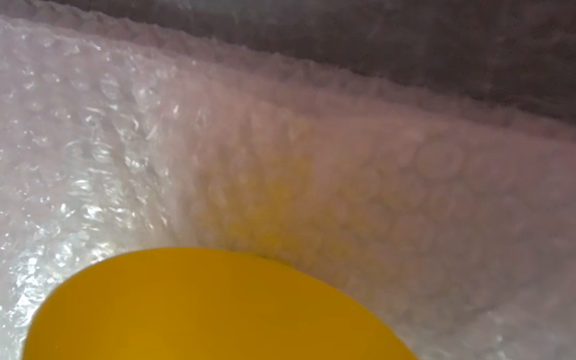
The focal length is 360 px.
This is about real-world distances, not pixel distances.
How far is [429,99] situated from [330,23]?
0.113 feet

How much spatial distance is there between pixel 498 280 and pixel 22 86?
158 millimetres

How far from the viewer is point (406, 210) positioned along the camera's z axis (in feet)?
0.376

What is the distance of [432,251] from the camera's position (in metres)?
0.115

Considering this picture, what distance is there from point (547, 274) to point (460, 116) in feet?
0.150

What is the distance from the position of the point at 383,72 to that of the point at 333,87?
14mm

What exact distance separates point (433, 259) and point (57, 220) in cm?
12.0

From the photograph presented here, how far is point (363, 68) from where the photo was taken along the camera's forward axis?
11.4cm

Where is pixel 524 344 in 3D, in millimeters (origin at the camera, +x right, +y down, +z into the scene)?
(64, 44, 114)

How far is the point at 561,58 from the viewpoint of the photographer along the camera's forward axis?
4.36 inches

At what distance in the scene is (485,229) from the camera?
4.46 inches

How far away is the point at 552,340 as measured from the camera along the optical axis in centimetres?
11.3

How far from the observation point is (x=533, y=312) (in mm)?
113

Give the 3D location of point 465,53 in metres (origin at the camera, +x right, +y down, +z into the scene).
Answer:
(0.045, -0.031, 0.112)

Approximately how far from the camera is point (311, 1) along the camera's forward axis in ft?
0.374

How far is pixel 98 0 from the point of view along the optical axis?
11.7 cm

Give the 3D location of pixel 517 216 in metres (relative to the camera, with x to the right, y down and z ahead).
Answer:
(0.060, 0.010, 0.112)

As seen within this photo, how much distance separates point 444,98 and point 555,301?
59mm
